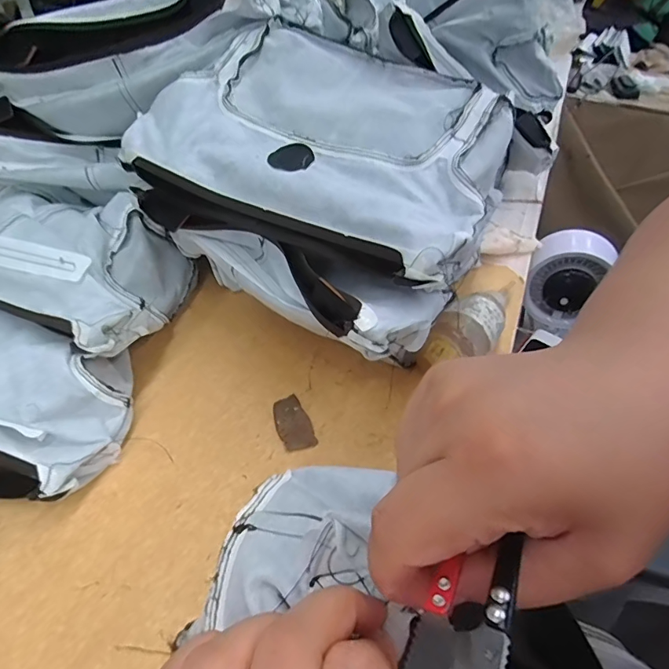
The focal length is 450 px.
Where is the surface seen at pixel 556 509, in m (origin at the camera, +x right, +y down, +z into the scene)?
(0.055, 0.043, 0.111)

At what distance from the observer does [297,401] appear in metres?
0.42

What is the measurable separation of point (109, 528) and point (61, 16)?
1.620 ft

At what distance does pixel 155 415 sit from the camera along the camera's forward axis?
409 mm

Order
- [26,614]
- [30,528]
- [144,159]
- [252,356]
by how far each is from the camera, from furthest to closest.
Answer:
[252,356]
[144,159]
[30,528]
[26,614]

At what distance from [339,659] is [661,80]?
1.50 meters

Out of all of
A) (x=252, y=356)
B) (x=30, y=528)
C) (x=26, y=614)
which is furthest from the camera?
(x=252, y=356)

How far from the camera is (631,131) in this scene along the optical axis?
42.94 inches

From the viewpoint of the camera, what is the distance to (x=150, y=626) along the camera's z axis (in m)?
0.29

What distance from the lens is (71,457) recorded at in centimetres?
34.1

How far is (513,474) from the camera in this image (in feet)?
0.37

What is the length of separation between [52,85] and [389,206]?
389 mm

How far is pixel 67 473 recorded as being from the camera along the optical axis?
0.34 m

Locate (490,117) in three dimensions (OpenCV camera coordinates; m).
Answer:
(0.127, -0.177, 0.367)

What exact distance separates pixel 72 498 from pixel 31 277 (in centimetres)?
19.1

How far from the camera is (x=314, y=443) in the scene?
15.27 inches

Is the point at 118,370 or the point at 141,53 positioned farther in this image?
the point at 141,53

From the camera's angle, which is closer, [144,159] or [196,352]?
[144,159]

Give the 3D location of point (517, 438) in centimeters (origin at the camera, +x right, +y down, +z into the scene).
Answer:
(4.7, 2.7, 11.6)

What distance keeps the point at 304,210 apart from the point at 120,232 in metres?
0.22

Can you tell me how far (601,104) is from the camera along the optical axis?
3.528 ft

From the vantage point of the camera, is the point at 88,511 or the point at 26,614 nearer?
the point at 26,614

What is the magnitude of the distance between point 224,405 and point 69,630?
191mm
